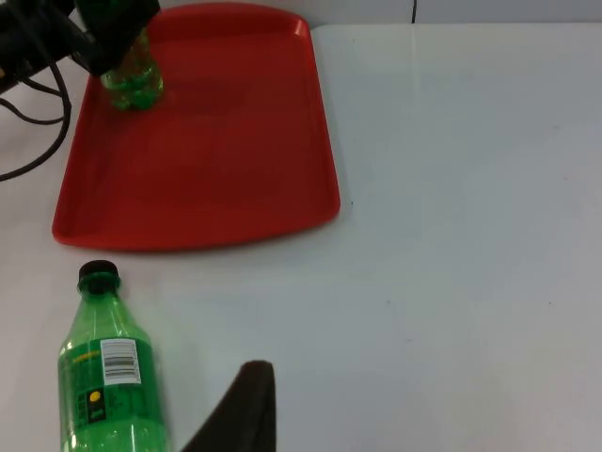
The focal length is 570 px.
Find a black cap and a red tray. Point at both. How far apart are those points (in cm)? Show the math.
Black cap: pixel (90, 267), depth ≈ 44.3 cm
Red tray: pixel (227, 164), depth ≈ 57.2 cm
Gap in the image plane ≈ 13.2 cm
Depth gap = 57.2 - 44.3 = 12.9 cm
Straight-line distance = √(gap in the image plane² + depth gap²) = √(13.2² + 12.9²) = 18.5 cm
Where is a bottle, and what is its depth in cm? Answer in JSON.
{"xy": [107, 379], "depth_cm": 37.1}
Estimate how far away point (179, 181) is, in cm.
56.0
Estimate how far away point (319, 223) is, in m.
0.501
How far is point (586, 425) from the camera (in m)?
0.390
